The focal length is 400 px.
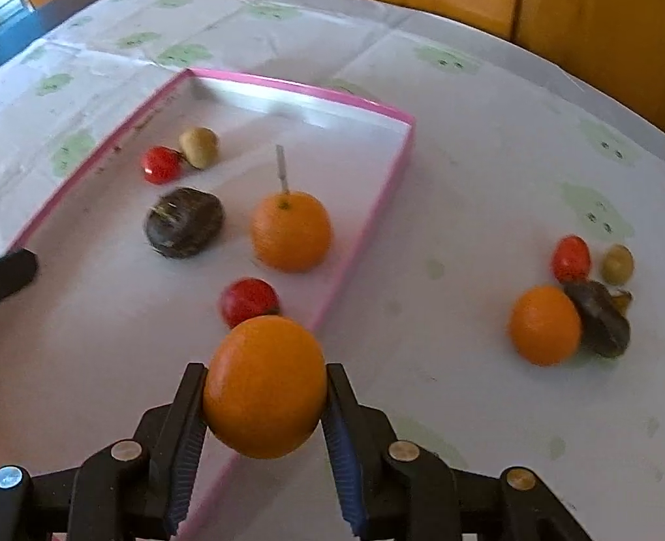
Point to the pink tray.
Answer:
(364, 223)

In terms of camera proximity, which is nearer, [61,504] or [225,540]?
[61,504]

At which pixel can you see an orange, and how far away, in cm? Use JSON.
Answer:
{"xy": [264, 387], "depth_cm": 9.6}

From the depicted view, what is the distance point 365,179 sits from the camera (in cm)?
24.5

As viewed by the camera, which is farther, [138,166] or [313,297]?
[138,166]

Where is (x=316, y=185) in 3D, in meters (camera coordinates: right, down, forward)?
(-0.009, -0.052, 0.242)

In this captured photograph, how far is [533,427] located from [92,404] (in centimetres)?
22.7

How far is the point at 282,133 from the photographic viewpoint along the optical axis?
0.882 feet

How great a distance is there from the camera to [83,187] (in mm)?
229

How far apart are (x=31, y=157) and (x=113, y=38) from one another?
22.7 cm

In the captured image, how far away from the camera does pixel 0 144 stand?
0.30 metres

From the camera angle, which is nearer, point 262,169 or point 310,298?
point 310,298

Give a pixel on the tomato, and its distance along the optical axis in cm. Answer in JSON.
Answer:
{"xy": [250, 302], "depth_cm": 17.9}

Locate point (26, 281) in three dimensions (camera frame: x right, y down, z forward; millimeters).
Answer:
(-133, 5, 139)

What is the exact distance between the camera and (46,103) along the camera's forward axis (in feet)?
1.10

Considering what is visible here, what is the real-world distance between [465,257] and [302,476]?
146 mm

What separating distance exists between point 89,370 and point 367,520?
0.18 metres

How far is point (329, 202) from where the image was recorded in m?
0.24

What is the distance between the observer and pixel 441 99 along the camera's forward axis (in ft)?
0.97

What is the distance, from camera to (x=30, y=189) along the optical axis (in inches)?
10.21
